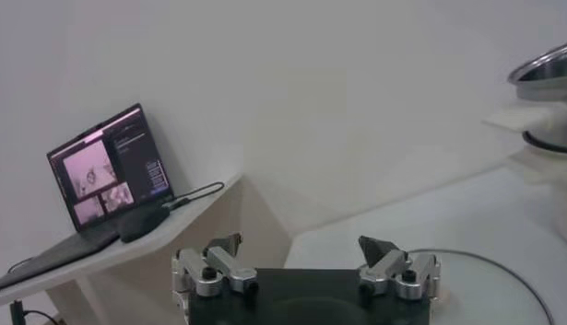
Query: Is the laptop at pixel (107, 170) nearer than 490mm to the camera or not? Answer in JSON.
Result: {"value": false}
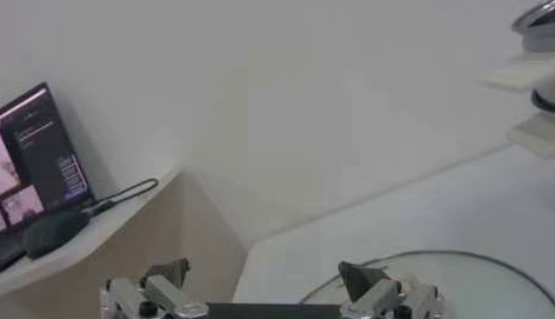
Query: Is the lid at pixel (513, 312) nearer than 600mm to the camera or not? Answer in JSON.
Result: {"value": true}
